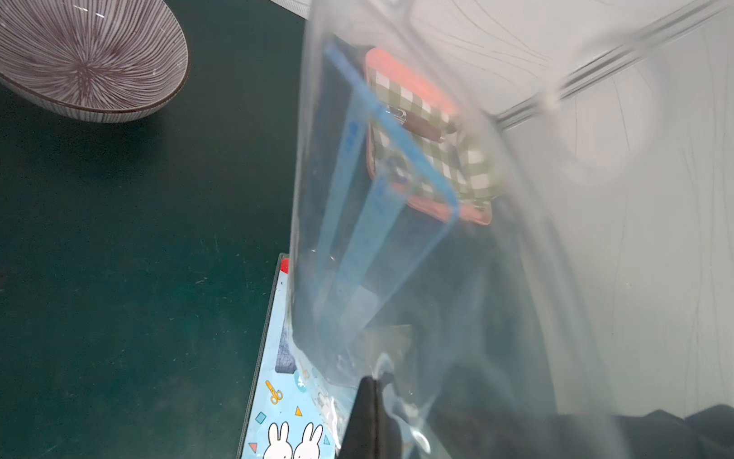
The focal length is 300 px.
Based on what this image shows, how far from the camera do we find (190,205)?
25.8cm

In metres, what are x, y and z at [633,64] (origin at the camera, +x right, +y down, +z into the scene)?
(0.537, -0.312, 0.595)

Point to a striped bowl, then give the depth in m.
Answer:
(68, 43), 0.215 m

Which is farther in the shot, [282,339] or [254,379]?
[282,339]

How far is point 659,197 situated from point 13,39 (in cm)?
83.1

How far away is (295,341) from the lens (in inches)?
11.21

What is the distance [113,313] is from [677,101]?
861mm

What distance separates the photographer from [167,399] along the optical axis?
0.219 meters

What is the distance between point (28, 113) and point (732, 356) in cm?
88.7

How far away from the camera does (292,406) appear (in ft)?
0.860

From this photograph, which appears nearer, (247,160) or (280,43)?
(247,160)

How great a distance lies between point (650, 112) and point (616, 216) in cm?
19.7

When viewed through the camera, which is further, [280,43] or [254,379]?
[280,43]

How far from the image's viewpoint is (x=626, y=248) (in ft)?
1.831

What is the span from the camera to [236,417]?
24.2cm

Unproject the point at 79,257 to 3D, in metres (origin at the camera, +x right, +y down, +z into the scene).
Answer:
(-0.191, 0.018, 0.208)

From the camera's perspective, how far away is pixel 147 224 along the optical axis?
0.236 m

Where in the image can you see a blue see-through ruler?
(369, 226)

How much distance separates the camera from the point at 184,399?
225 millimetres
